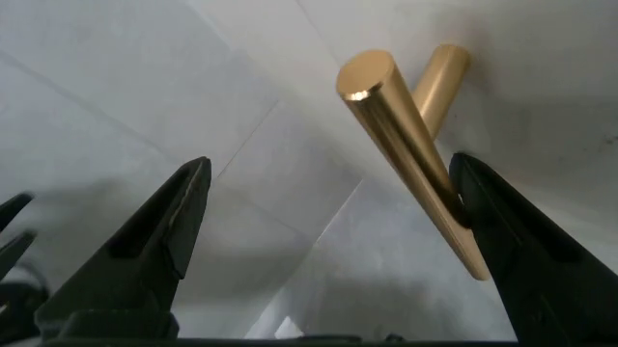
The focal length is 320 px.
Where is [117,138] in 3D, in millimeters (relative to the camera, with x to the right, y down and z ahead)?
(-292, -51, 483)

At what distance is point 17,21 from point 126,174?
0.238m

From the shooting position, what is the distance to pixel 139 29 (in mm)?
430

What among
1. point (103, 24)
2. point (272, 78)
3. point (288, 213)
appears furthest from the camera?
point (288, 213)

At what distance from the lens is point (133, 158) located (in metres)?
0.512

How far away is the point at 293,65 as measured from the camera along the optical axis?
42.1 cm

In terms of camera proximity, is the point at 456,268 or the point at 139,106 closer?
the point at 139,106

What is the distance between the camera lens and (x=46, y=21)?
14.90 inches

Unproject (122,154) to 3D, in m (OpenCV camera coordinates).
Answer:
(-0.294, -0.027, 0.499)

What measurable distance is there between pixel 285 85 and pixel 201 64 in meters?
0.139

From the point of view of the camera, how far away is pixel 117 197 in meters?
0.530

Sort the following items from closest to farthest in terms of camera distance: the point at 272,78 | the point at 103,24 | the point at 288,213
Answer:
the point at 103,24 → the point at 272,78 → the point at 288,213

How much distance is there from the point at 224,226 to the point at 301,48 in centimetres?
45.9

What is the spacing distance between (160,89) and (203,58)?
0.080 metres

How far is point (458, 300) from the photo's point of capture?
63.6cm

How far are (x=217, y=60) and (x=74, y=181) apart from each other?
29.1 cm

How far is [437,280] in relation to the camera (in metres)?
0.674

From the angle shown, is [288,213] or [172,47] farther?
[288,213]

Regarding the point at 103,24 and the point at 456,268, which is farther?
the point at 456,268

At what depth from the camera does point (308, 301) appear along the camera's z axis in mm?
834

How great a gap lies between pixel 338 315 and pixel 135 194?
1.759 feet

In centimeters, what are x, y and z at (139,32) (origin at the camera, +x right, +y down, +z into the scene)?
(-23.0, -19.2, 43.1)

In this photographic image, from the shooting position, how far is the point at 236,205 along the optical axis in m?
0.674
